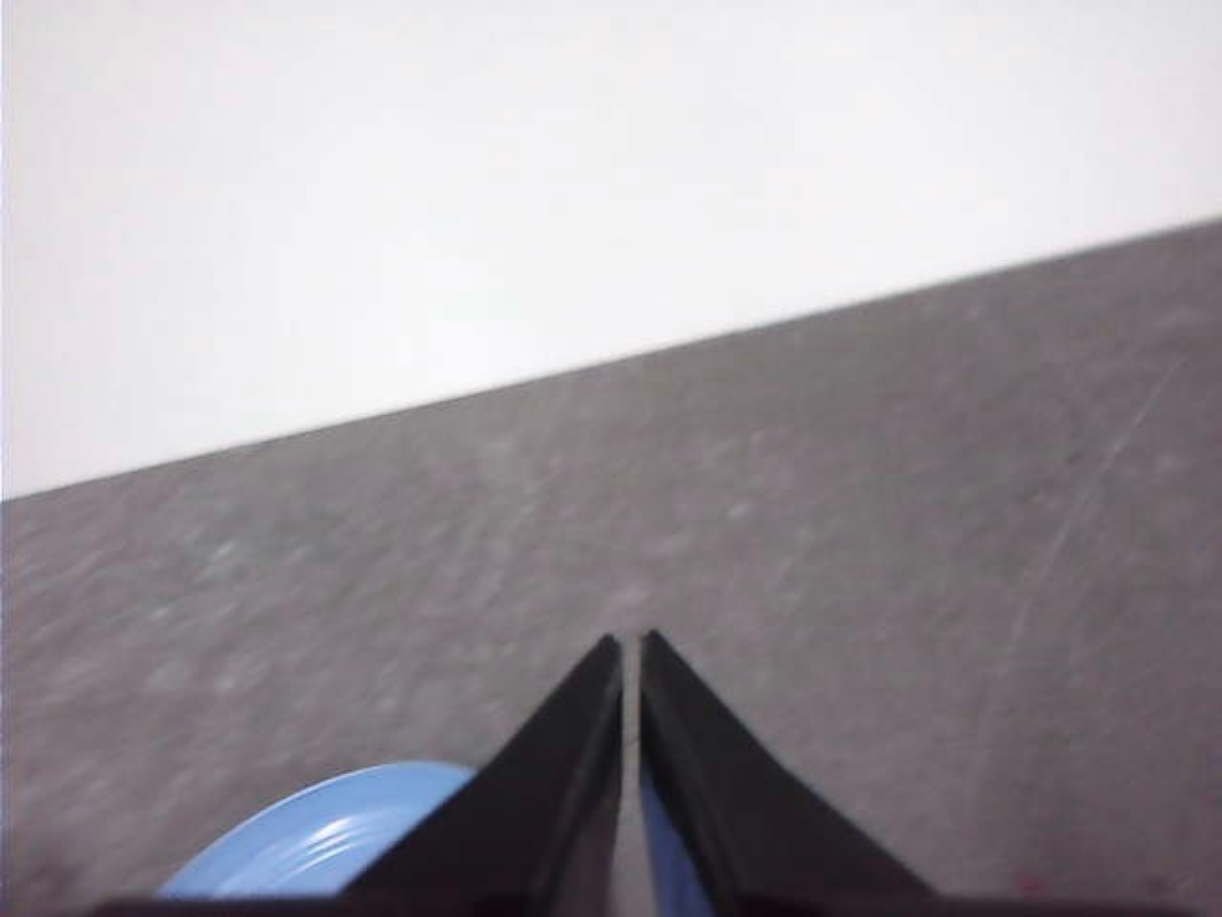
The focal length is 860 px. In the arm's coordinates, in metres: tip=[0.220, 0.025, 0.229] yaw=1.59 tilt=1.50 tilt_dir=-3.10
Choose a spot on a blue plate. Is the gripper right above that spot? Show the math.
Blue plate: at (317, 849)
Going straight down, the gripper lands: below the image
Error right in the image ≈ -0.205 m
Error up in the image ≈ 0.170 m
Image right, in the arm's axes = (cos(yaw), sin(yaw)) = (cos(1.59), sin(1.59)) = (-0.019, 1.000)
Image up, in the arm's axes = (-sin(yaw), cos(yaw)) = (-1.000, -0.019)
Move = error right * image right + error up * image up = -0.205 * (-0.019, 1.000) + 0.170 * (-1.000, -0.019) = (-0.166, -0.208) m
Goal = tip + move = (0.220, 0.025) + (-0.166, -0.208) = (0.054, -0.183) m
Distance to move = sqrt((-0.166)^2 + (-0.208)^2) = 0.266 m
Lined up (within 0.02 m)? 0.266 >= 0.02, so no
